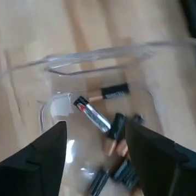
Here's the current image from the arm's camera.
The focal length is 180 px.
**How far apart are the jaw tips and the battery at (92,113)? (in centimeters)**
10.9 centimeters away.

